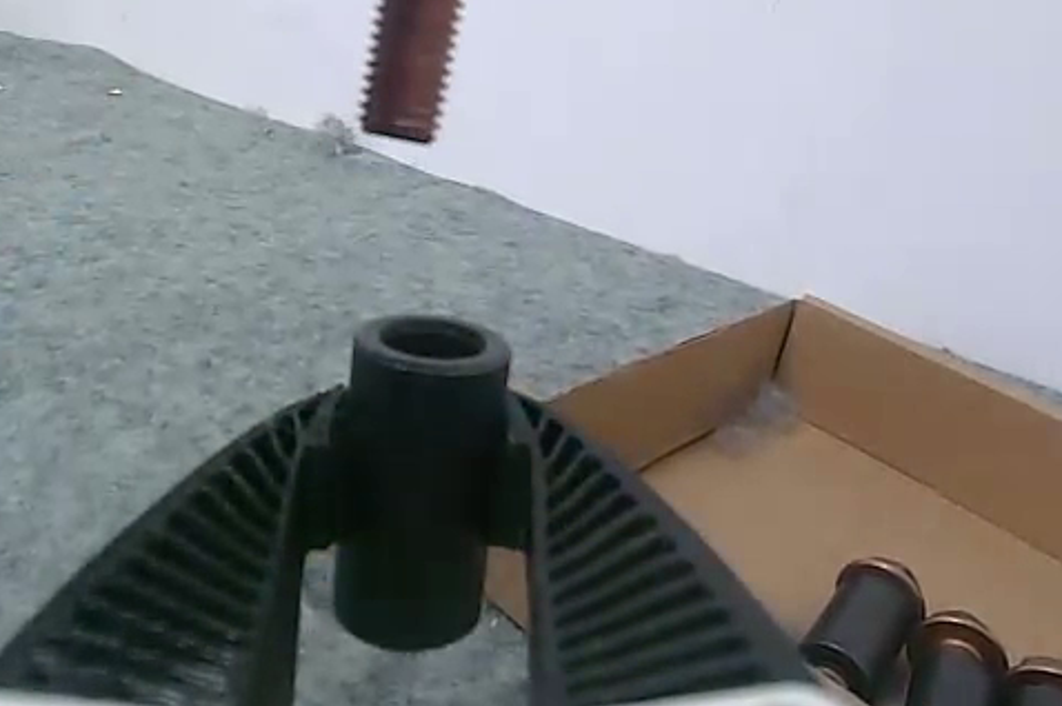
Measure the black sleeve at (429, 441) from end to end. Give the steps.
Real span: about 4.0 cm
Endpoints: (421, 650), (434, 317)
Apparent span = sqrt((434 - 421)^2 + (650 - 317)^2) = 333 px
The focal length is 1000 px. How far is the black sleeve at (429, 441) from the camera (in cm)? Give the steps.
Distance from the camera = focal length * real span / apparent span = 1000 * 4.0 / 333 = 12.0 cm
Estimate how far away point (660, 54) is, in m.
0.477
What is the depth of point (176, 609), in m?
0.085
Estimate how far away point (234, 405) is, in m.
0.315
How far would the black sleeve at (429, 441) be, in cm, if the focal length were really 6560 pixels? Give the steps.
Distance from the camera = focal length * real span / apparent span = 6560 * 4.0 / 333 = 78.8 cm
